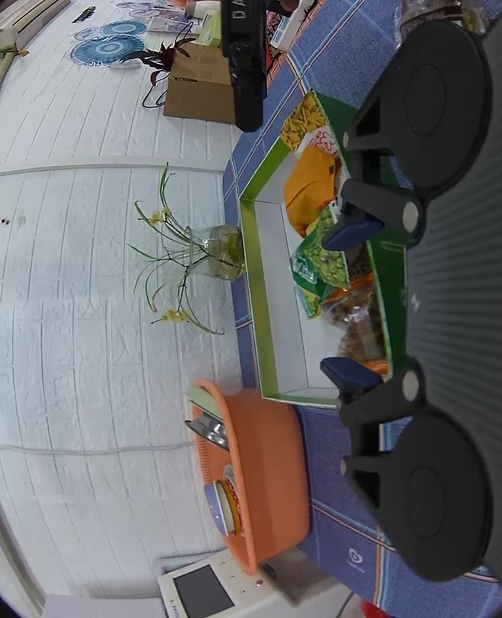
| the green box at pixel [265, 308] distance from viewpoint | 36.2 centimeters |
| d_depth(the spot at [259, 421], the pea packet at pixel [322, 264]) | 13.4 centimeters |
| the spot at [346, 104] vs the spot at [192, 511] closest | the spot at [346, 104] |
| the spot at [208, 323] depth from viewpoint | 61.2 centimeters |
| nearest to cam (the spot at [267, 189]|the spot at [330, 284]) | the spot at [330, 284] |
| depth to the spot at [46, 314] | 47.8 centimeters |
